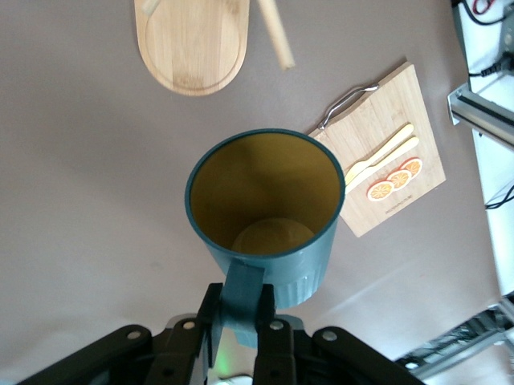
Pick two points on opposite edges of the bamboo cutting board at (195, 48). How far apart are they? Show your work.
Actual span ≈ 13.6 cm
Edge pixels: (139, 48), (246, 48)
Apparent span = 246 - 139 = 107 px
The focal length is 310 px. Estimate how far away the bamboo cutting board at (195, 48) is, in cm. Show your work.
Depth = focal length × actual span / apparent span = 310 × 13.6 / 107 = 39.4 cm
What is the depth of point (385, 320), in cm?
114.5
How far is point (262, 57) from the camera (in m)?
0.440
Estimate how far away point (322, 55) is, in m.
0.463
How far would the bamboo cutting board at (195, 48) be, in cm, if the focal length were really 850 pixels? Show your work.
Depth = focal length × actual span / apparent span = 850 × 13.6 / 107 = 108.0 cm
